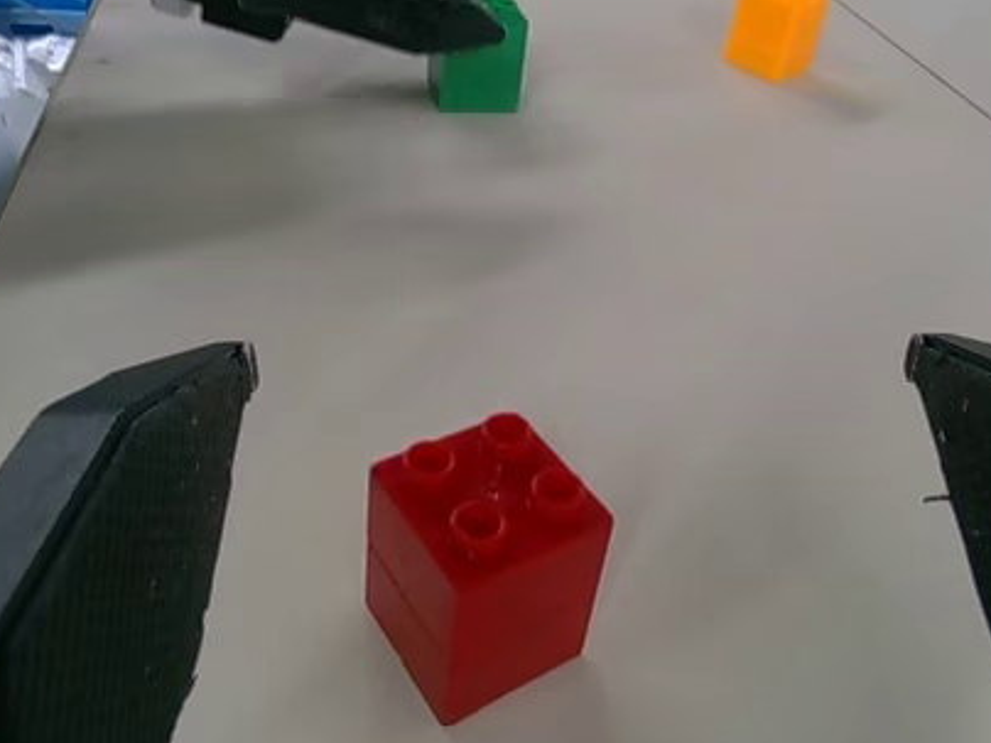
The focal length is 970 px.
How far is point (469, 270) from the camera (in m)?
0.290
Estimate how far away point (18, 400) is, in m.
0.226
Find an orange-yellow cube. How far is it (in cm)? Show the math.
Position in the image: (783, 11)
Edges: (737, 13), (818, 36)
Size in pixels = sqrt((818 - 737)^2 + (36 - 13)^2) = 84 px
Real size: about 3.9 cm
Distance = focal length * real size / size in pixels = 970 * 3.9 / 84 = 45.0 cm
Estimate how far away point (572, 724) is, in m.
0.176
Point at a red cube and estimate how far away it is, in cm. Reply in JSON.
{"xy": [489, 538], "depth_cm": 15.3}
